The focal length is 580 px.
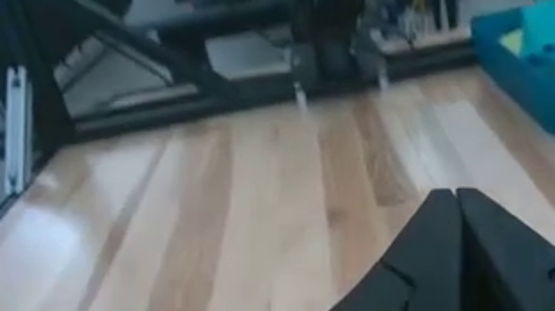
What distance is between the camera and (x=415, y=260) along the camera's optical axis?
0.073 metres

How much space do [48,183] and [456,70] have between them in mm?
488

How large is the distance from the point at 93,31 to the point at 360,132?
0.372 meters

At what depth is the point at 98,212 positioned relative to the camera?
0.587 metres

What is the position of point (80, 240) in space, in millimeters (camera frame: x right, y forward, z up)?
(-164, 546, -72)

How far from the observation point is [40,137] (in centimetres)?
74.3

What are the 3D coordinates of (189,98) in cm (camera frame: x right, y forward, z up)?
(-10.7, 76.4, 7.4)

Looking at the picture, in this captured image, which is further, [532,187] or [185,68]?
[185,68]

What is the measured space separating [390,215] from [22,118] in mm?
441

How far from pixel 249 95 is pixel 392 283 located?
26.91 inches

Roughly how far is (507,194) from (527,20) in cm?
24.7

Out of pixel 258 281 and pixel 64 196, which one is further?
pixel 64 196

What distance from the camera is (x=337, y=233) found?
0.457 meters

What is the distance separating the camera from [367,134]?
606 mm

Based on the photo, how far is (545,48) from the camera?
53.2 cm

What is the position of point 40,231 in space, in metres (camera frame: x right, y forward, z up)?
(-0.209, 0.581, -0.068)

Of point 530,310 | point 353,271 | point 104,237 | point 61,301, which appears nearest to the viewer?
point 530,310

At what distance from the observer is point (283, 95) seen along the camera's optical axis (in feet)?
2.441

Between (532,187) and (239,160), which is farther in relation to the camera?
(239,160)

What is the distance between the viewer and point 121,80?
2.676 feet

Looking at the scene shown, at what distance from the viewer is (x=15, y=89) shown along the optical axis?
2.310ft

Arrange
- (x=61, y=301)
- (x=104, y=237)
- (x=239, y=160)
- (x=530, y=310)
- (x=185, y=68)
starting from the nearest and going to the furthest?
(x=530, y=310), (x=61, y=301), (x=104, y=237), (x=239, y=160), (x=185, y=68)

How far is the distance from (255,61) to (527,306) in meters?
0.903
